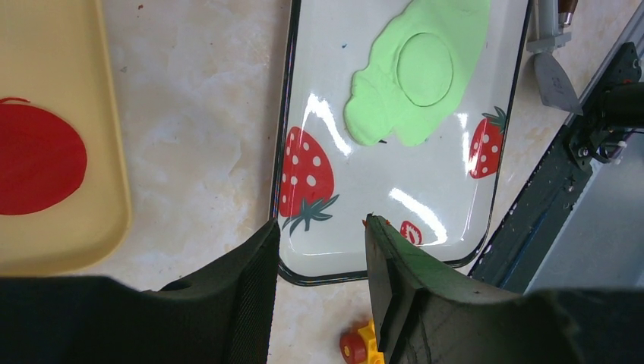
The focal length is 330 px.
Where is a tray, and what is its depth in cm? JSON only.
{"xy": [357, 262], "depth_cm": 31.0}
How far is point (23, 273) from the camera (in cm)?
19.1
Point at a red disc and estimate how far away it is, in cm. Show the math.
Pixel: (39, 167)
Endpoints: (43, 109), (43, 209)
Span in pixels = 209 - 109 = 100 px
Real span ≈ 5.7 cm
Depth = focal length * real span / span in pixels = 330 * 5.7 / 100 = 18.8 cm
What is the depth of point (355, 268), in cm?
31.1
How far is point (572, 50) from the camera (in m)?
0.43
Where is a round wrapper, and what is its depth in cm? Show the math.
Pixel: (425, 68)
Endpoints: (425, 33), (425, 106)
Span in pixels = 106 - 33 = 73 px
Real span ≈ 6.6 cm
Depth = focal length * real span / span in pixels = 330 * 6.6 / 73 = 29.8 cm
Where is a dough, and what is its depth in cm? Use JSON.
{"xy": [380, 114], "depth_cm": 29.2}
